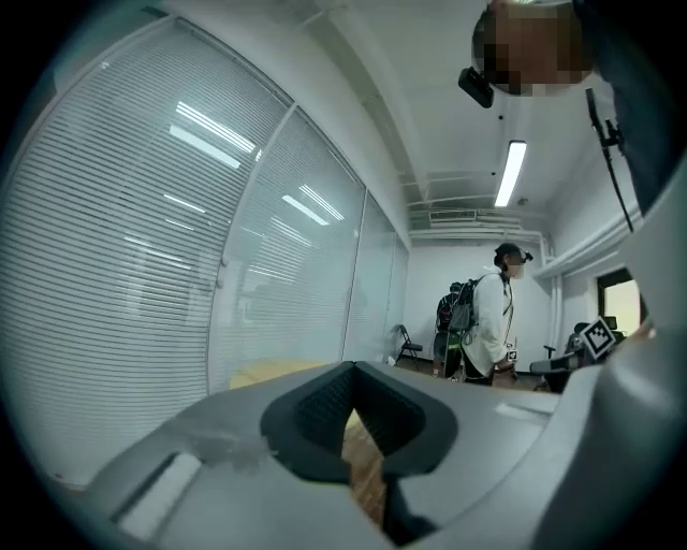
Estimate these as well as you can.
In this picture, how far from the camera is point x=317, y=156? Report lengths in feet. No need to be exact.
4 feet
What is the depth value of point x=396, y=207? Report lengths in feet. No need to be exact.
9 feet
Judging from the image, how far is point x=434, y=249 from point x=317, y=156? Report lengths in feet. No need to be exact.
10 feet
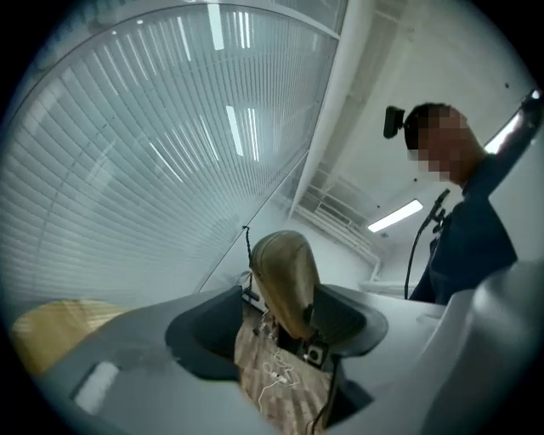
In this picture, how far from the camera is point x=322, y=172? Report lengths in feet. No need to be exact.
9 feet
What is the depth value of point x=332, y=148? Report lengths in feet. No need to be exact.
7 feet
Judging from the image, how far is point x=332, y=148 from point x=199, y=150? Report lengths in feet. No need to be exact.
9 feet
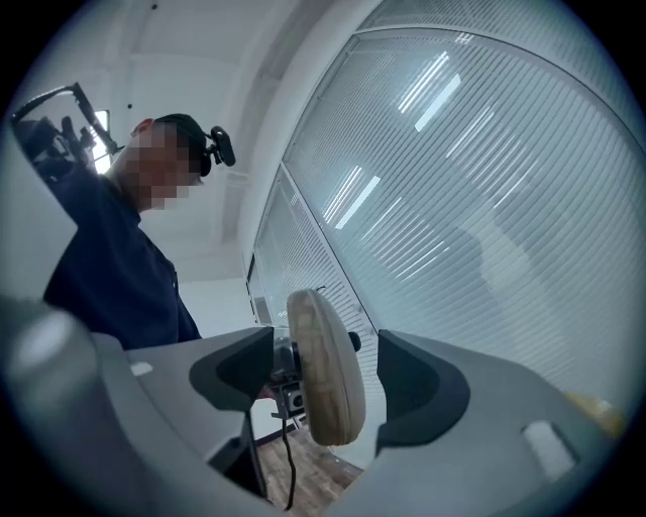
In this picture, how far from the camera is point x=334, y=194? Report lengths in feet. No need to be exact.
2 feet
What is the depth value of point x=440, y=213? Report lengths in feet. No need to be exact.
1 foot
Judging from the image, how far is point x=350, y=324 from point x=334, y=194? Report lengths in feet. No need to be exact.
2 feet
